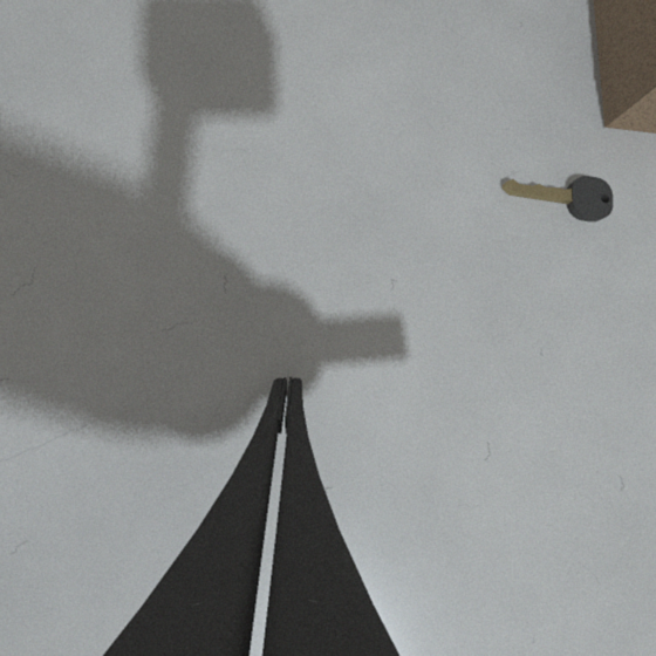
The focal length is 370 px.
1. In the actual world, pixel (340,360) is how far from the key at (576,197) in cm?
Close to 11.9 cm.
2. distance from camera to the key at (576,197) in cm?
15.4 cm or so.
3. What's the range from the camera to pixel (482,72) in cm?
Close to 16.2 cm.
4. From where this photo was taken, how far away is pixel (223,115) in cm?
I'd estimate 14.4 cm.
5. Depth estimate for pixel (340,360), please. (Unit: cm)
The camera is 13.6 cm from pixel (340,360).
